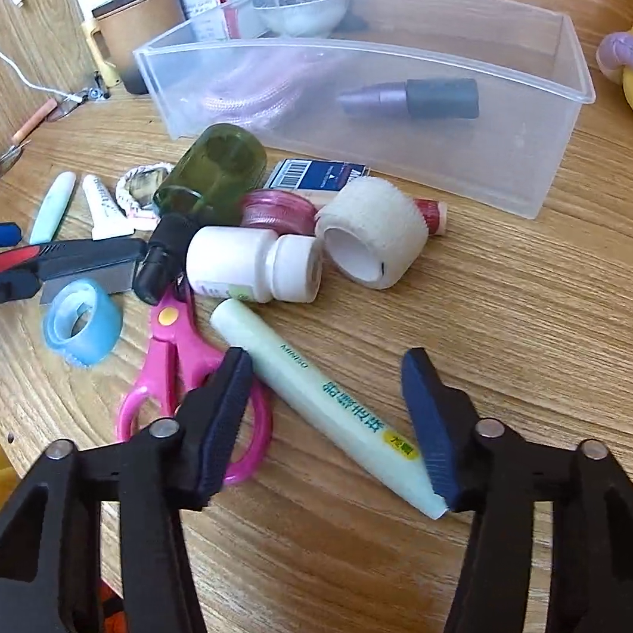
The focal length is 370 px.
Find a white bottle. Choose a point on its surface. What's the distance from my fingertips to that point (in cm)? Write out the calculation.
Where the fingertips would meet: pixel (326, 369), depth ≈ 12.9 cm
White bottle: pixel (242, 263), depth ≈ 13.1 cm
Forward = object depth - fingertip depth = 13.1 - 12.9 = 0.2 cm
Right of the fingertips ≈ -3.0 cm
Down from the fingertips ≈ -3.8 cm
Distance = sqrt(forward^2 + right^2 + down^2) = sqrt(0.2^2 + (-3.0)^2 + (-3.8)^2) = 4.8 cm
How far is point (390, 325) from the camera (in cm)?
13.9
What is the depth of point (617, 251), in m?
0.142
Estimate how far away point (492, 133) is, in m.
0.137
